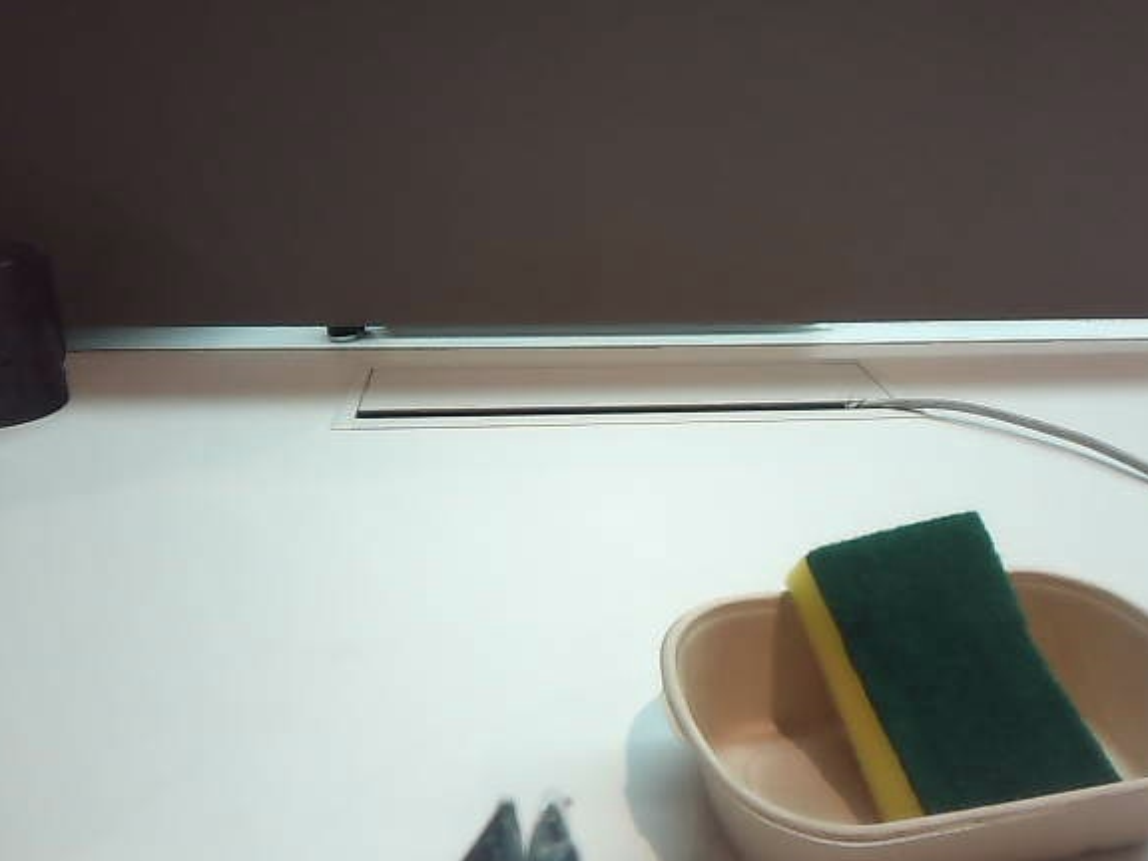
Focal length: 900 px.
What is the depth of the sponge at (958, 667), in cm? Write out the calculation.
Actual size ≈ 6.8 cm
Edge pixels: (841, 715), (1031, 638)
Size in pixels = √((1031 - 841)² + (715 - 638)²) = 205 px
Distance from the camera = focal length · actual size / size in pixels = 900 · 6.8 / 205 = 29.9 cm
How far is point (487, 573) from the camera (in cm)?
42.9
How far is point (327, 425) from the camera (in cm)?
56.9
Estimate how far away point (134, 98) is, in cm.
57.9
